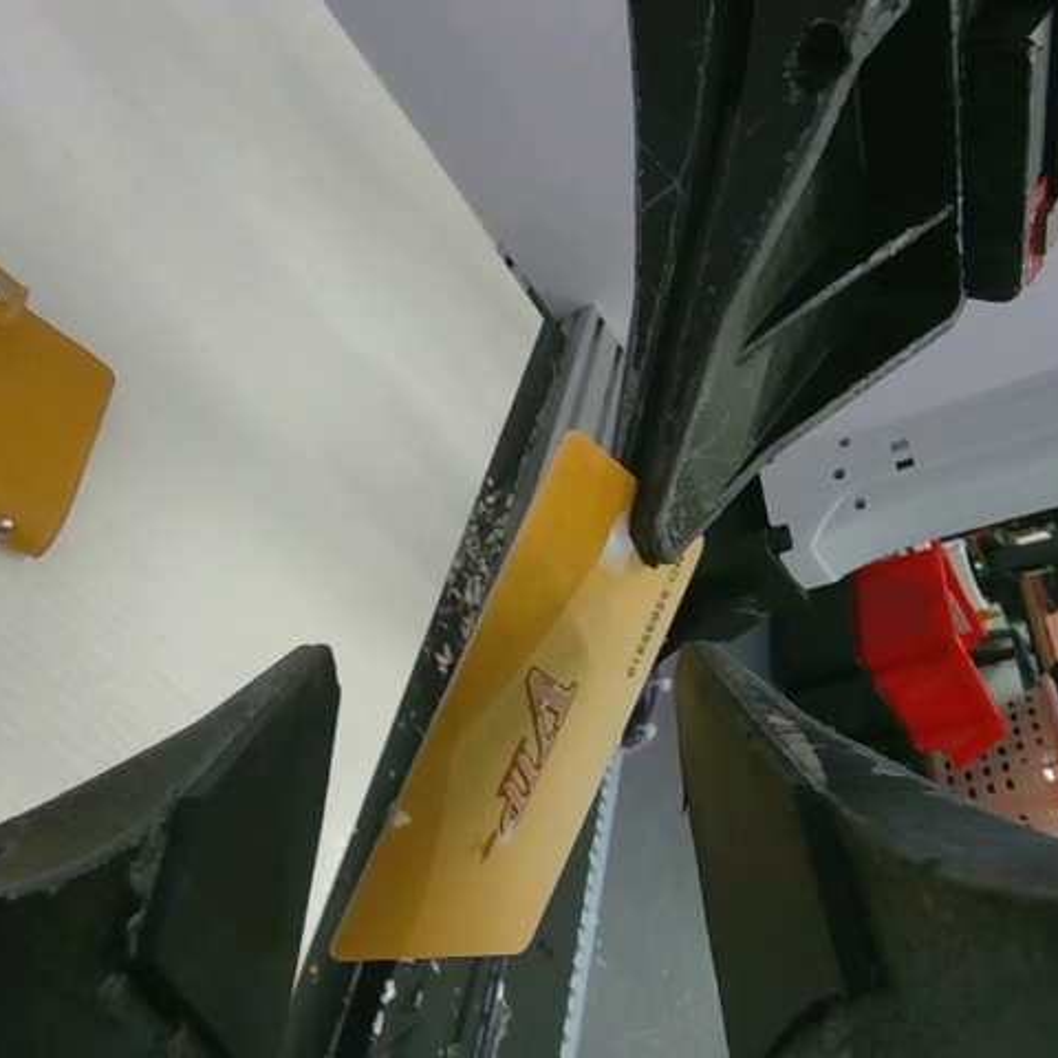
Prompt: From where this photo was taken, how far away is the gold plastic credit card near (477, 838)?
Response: 6.0 inches.

